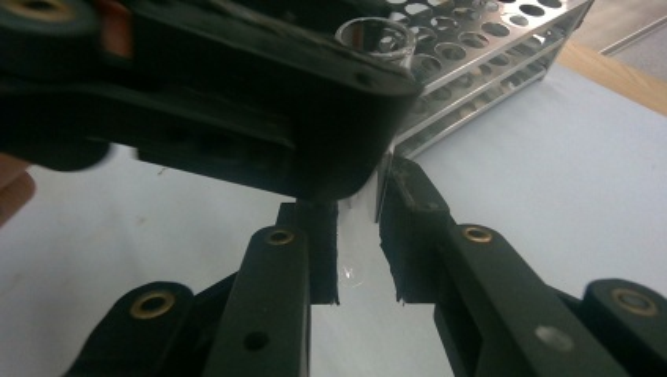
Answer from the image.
- What is the depth value of the point at (483, 209)? (in mm)
- 226 millimeters
- Give the depth of the point at (543, 208) relative to the camera. (in mm)
- 228 millimeters
- Which is further into the scene, the point at (92, 239) or the point at (326, 263)?
- The point at (92, 239)
- If you measured straight from the point at (540, 30) to the point at (559, 176) with a ruler, what would you get? (in mm)
- 104 millimeters
